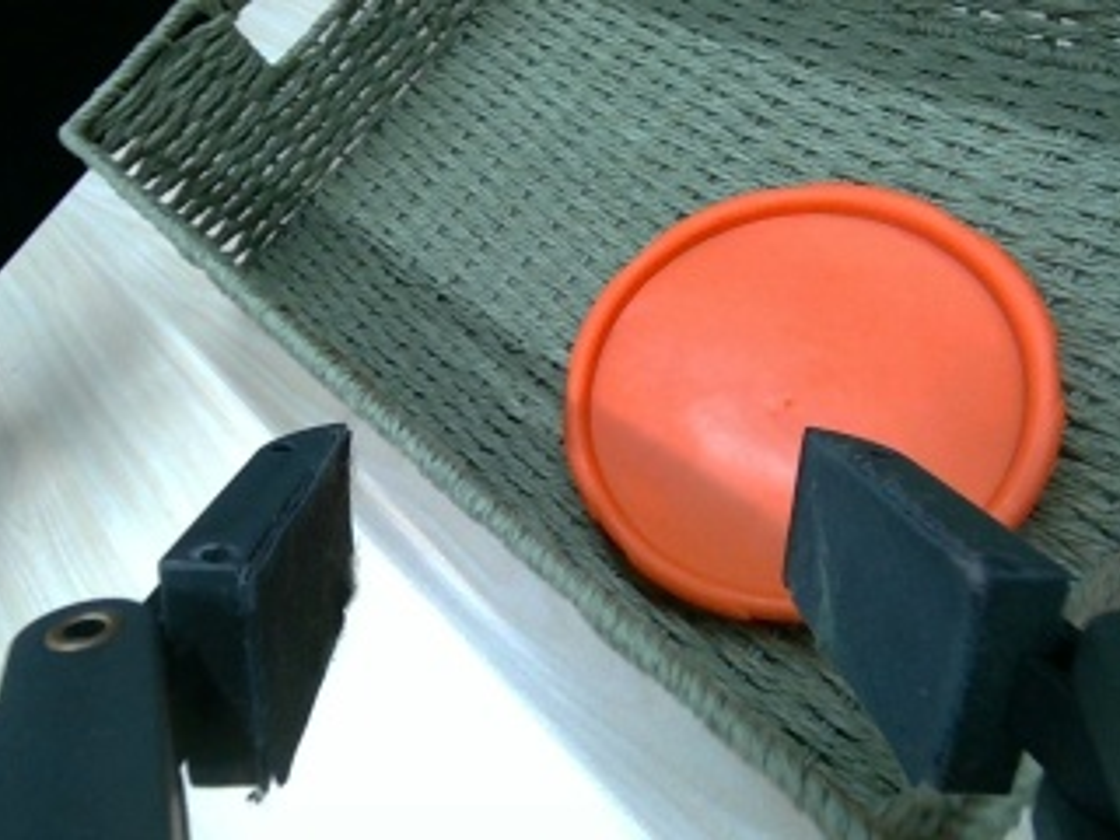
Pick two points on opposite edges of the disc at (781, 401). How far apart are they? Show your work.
Actual size ~ 15.1 cm
Edge pixels: (578, 488), (1035, 293)
Size in pixels = sqrt((1035 - 578)**2 + (488 - 293)**2) = 497 px
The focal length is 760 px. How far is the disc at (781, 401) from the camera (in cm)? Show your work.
Depth = focal length * actual size / size in pixels = 760 * 15.1 / 497 = 23.1 cm
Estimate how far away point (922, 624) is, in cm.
7.4
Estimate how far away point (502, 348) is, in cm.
32.5
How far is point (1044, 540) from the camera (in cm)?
21.7
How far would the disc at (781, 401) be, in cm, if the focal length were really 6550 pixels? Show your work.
Depth = focal length * actual size / size in pixels = 6550 * 15.1 / 497 = 199.0 cm
